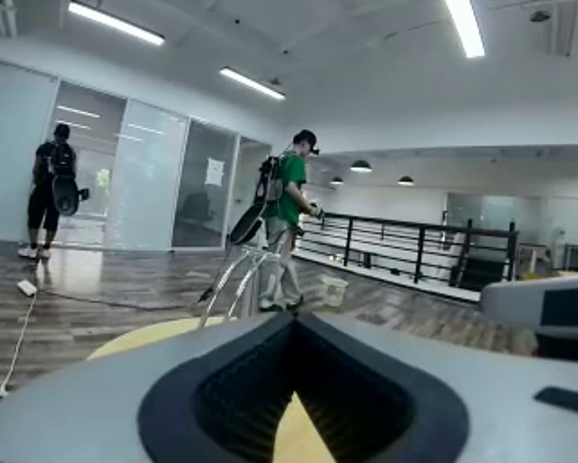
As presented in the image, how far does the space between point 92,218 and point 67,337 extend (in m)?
2.963

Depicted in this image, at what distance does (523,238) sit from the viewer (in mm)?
5521

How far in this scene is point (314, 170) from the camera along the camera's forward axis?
21.822 feet

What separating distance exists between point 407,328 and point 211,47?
5279 millimetres

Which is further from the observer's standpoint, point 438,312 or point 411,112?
point 411,112

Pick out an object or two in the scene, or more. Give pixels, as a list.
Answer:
- table [141,337]
- lamp [231,289]

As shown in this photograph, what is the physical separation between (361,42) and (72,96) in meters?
4.770

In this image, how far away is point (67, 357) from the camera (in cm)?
134.6

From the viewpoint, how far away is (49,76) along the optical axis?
2.874 meters

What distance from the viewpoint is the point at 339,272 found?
16.207 feet

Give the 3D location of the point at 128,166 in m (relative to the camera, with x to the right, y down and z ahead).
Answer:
(-2.676, -0.996, 4.041)

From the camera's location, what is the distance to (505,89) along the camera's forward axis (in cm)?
292.7

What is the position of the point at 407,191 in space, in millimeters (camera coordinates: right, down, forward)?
(2805, -869, 6057)

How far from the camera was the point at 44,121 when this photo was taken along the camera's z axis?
118.45 inches

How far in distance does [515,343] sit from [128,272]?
170.36 inches

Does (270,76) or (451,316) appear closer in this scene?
(451,316)

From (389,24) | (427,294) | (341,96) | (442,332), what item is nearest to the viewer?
(442,332)

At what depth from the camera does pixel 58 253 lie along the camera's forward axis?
3176mm
